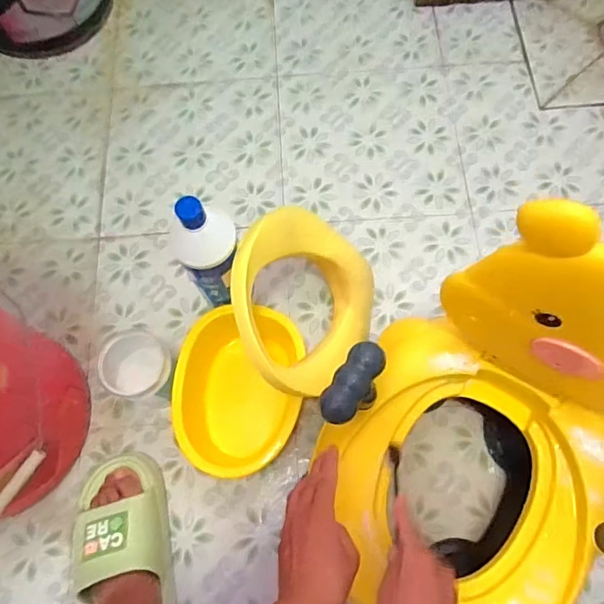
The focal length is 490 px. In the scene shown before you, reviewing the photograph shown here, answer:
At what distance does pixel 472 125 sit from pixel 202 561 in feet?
2.620

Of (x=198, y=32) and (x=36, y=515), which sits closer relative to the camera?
(x=36, y=515)

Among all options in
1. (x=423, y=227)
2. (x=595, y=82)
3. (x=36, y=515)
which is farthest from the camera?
(x=595, y=82)

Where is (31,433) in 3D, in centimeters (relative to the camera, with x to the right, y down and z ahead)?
(-29.4, 14.3, 52.8)

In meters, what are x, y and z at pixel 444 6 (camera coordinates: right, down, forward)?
(0.277, -0.573, 0.943)

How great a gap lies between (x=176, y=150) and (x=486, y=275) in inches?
24.58

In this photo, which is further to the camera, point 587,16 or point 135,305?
point 587,16

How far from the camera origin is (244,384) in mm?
713

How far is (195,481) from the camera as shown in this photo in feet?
2.177

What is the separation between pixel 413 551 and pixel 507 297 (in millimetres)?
231

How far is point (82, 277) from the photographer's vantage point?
756 mm

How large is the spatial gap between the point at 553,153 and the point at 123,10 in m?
0.843

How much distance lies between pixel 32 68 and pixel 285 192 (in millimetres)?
541

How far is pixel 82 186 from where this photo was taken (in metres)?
0.815

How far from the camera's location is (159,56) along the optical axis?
0.913 metres

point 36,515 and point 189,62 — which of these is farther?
point 189,62

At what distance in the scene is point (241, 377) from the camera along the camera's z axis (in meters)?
0.711

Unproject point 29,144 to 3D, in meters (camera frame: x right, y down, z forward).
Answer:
(-0.473, -0.273, 0.843)

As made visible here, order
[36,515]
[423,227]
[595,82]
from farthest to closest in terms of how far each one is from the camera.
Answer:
[595,82], [423,227], [36,515]

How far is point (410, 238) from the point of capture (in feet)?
2.528

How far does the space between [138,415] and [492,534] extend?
50.6cm

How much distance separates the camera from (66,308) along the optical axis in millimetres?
743

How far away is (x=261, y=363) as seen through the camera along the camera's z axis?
0.528 metres
